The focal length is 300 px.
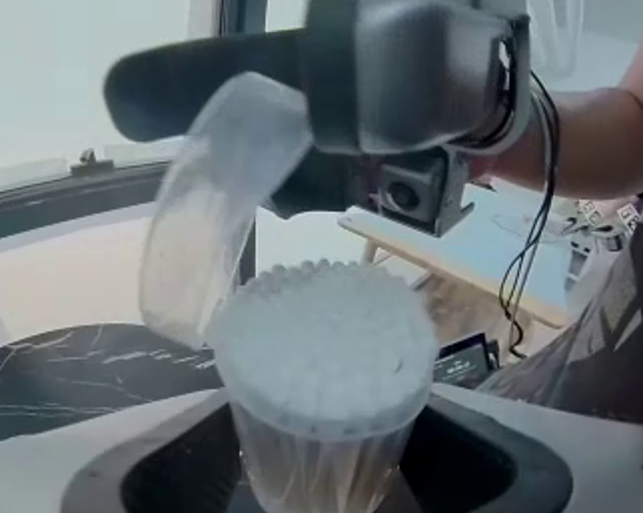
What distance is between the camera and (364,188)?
0.496 ft

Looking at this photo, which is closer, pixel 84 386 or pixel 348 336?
pixel 348 336

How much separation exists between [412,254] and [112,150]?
93.1 centimetres

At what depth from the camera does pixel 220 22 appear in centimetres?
72.4

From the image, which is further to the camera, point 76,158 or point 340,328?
point 76,158

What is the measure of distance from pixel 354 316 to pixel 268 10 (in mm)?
1088

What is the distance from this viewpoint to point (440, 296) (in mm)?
2065

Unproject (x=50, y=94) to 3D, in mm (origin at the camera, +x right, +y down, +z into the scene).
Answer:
(-663, -393, 530)

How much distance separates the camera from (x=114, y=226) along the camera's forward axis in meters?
0.784

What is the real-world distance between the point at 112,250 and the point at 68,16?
65.3cm

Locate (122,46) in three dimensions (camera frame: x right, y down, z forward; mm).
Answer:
(-519, -548, 602)

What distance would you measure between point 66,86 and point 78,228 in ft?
1.250

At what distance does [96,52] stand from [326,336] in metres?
0.917

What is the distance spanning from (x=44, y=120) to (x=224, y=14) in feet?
1.877

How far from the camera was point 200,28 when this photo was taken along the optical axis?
72.2 centimetres

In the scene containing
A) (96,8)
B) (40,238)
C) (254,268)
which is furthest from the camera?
(254,268)

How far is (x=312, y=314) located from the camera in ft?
0.289

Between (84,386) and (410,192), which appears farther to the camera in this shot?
(84,386)

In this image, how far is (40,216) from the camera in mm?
581

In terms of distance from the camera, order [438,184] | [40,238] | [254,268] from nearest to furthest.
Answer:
[438,184], [40,238], [254,268]

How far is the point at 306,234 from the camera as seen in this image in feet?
4.625

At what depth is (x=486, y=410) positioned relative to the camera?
83 millimetres

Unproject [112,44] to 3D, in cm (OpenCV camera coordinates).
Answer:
(-53.6, -54.4, 58.1)
